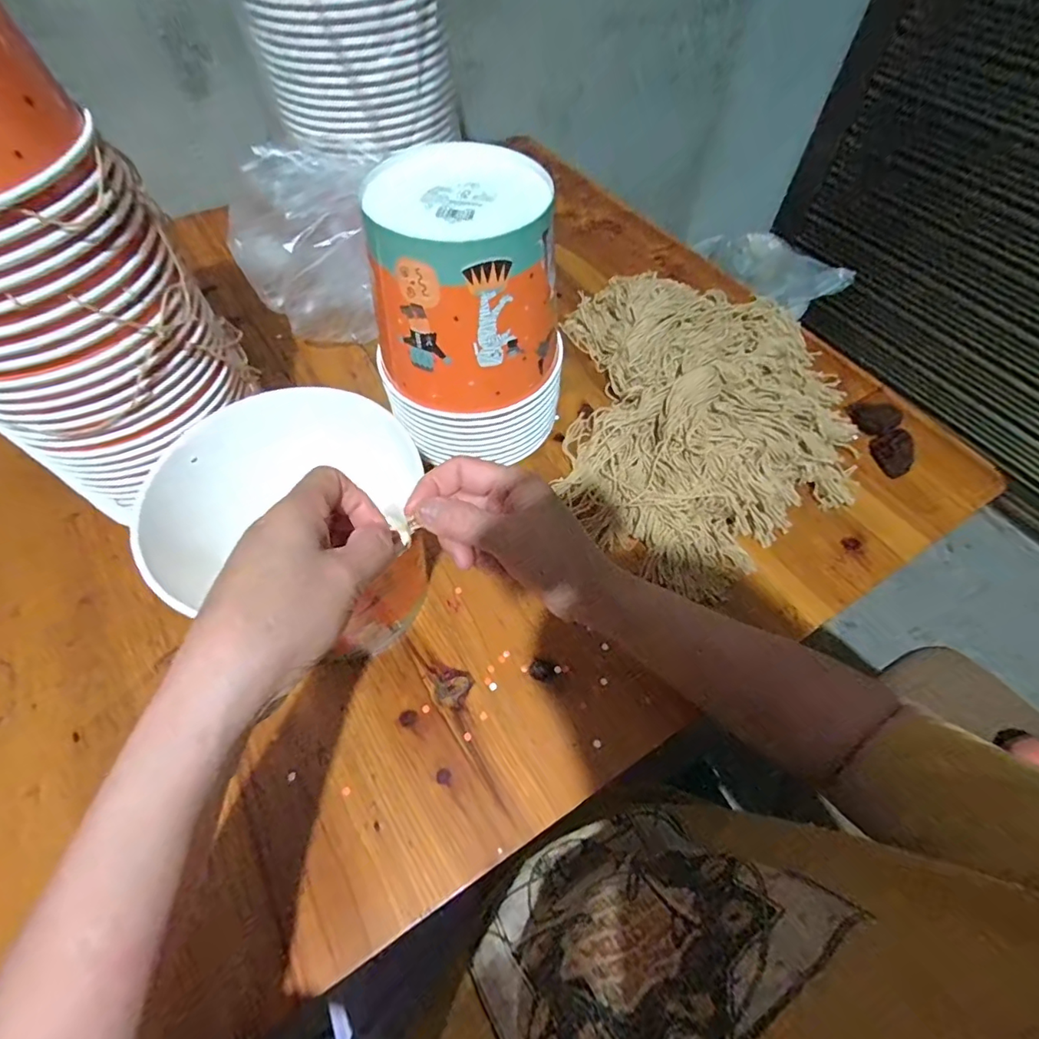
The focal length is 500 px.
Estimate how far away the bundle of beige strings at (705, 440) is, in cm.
47.5
